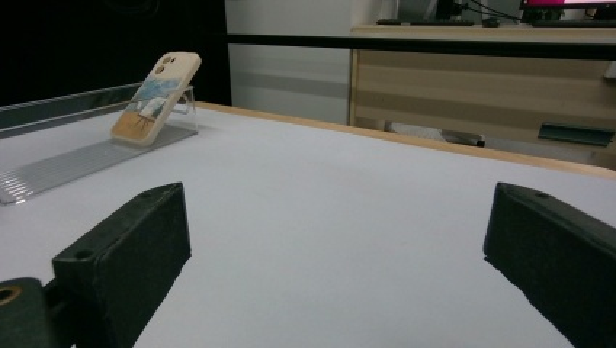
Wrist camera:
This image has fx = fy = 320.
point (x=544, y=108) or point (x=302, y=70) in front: Point (x=544, y=108).
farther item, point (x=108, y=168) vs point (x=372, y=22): Point (x=372, y=22).
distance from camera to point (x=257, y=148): 0.44 metres.
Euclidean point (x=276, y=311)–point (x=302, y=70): 1.54 metres.
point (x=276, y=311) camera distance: 0.20 metres.
